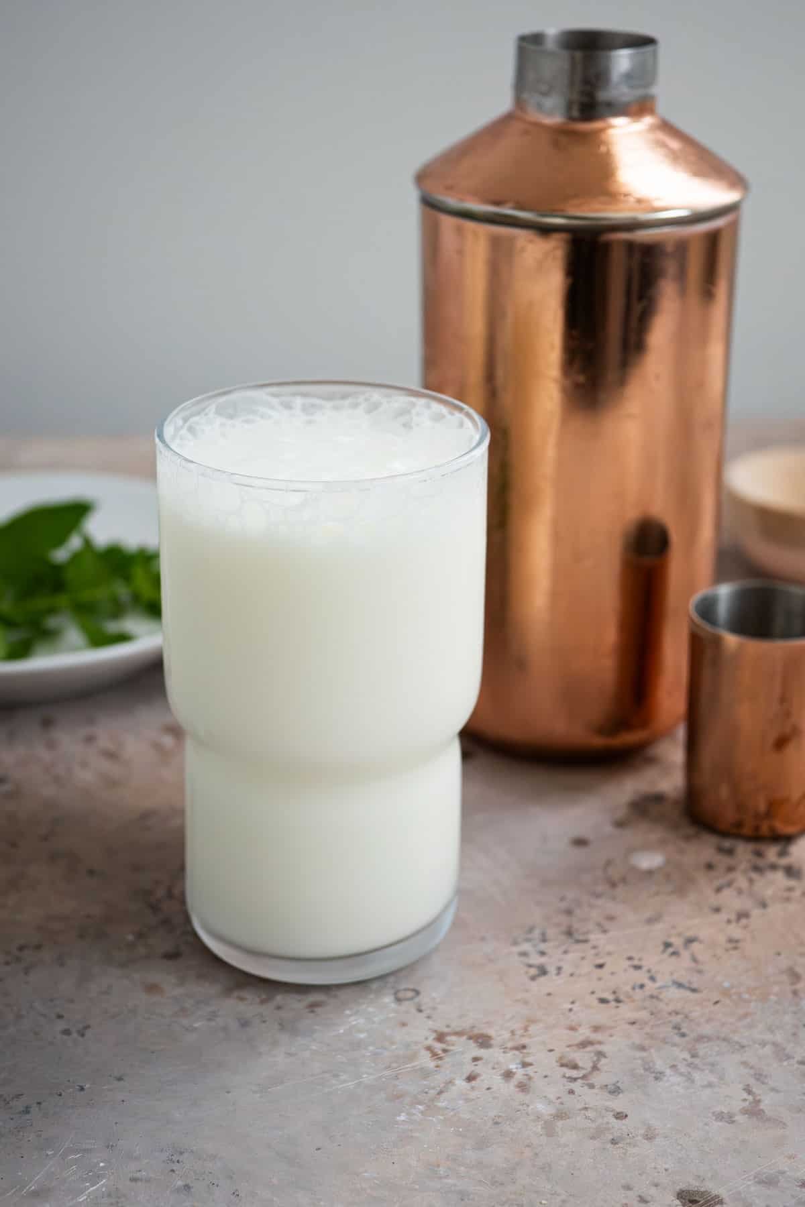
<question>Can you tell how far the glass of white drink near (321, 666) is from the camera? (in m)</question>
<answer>Approx. 0.512 metres</answer>
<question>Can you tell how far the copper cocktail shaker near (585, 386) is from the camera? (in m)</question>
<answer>Approx. 0.599 metres</answer>
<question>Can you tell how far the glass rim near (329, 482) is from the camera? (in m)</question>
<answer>Approx. 0.497 metres</answer>
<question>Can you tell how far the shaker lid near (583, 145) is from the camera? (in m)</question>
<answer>Approx. 0.588 metres</answer>
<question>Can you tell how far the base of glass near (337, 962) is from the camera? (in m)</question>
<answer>Approx. 0.546 metres</answer>
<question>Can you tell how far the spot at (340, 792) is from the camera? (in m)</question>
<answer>Approx. 0.533 metres</answer>
